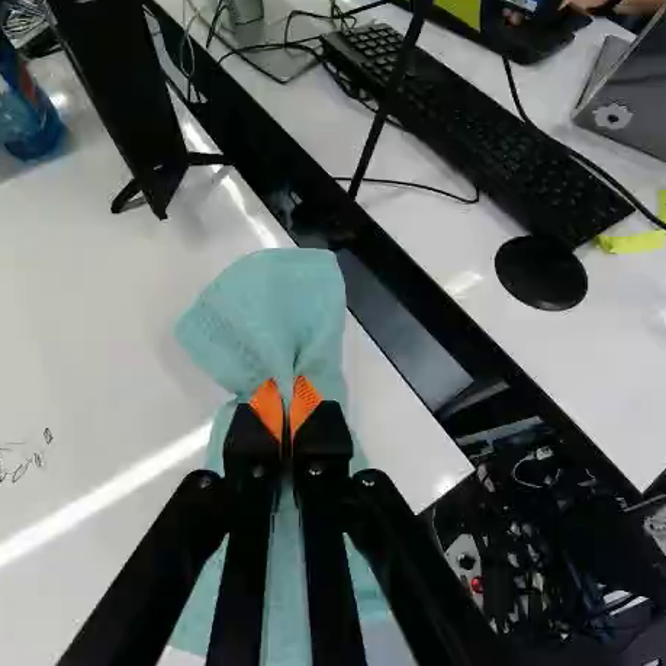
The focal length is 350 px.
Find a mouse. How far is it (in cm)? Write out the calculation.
Location: (541, 273)
Endpoints: (509, 241), (574, 306)
Span in the image = √((574 − 509)² + (306 − 241)²) = 92 px
True span ≈ 8.9 cm
Distance = focal length × true span / span in the image = 350 × 8.9 / 92 = 33.9 cm
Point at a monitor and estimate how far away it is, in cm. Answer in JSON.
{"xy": [118, 87], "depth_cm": 24.5}
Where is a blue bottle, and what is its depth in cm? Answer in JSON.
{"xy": [2, 100], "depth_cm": 38.4}
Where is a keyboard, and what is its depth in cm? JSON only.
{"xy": [473, 131], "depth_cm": 40.3}
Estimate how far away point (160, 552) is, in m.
0.099
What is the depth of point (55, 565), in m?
0.263
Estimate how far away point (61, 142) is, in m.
0.458
